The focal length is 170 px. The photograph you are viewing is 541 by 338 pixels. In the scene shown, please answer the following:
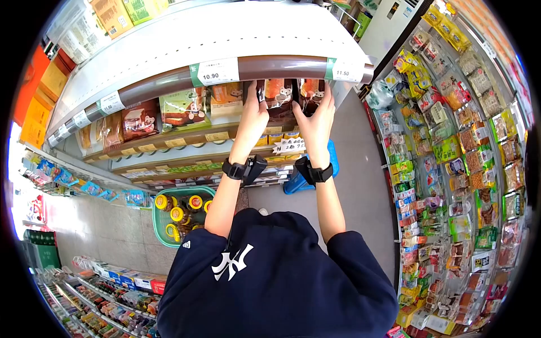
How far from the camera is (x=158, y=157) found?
53.9 cm

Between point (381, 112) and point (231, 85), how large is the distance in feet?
6.166

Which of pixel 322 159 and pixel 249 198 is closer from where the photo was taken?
pixel 322 159

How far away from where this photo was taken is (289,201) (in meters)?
1.575

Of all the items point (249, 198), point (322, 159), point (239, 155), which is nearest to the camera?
point (239, 155)

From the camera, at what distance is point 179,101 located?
33.5 cm

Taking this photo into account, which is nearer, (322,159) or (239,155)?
(239,155)

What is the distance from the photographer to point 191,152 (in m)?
0.556

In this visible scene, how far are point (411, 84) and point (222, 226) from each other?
1.785 metres

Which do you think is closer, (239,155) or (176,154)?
(239,155)

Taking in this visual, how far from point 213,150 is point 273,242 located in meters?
0.367

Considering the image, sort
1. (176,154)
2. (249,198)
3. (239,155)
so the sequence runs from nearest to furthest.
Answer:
1. (239,155)
2. (176,154)
3. (249,198)

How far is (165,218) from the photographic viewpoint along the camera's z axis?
834 millimetres

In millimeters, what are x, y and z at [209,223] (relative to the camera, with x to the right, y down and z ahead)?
(-151, 133, 368)

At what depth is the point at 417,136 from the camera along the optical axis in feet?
4.051

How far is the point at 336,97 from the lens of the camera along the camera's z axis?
0.383 m

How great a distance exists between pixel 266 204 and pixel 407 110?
166.0 cm

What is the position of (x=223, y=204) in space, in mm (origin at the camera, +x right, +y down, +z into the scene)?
(-111, 83, 364)

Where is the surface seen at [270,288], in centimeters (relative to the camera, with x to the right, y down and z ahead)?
(-0.5, 17.6, 20.6)

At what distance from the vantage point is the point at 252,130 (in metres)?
0.328

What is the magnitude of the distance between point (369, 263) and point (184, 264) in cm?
36.6

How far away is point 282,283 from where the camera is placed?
0.704 feet

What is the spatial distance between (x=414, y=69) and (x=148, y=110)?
190.4 cm
